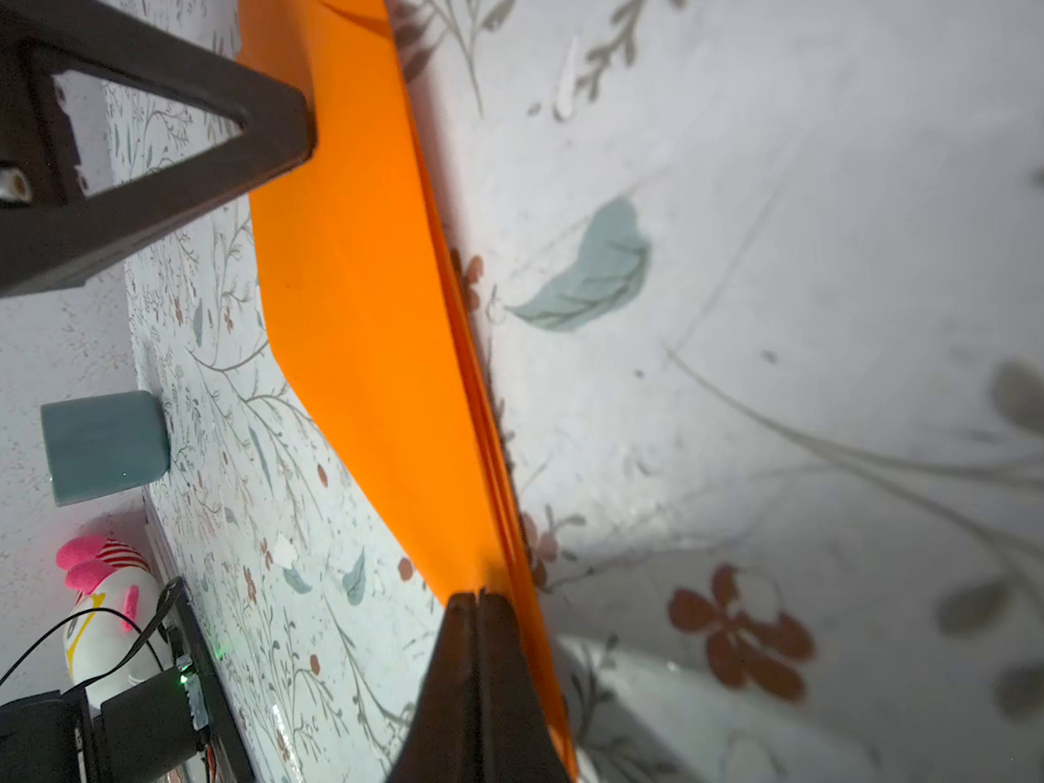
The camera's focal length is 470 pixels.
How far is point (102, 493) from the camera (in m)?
0.37
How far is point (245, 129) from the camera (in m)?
0.12
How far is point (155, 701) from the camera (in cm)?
32.9
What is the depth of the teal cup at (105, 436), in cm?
34.9
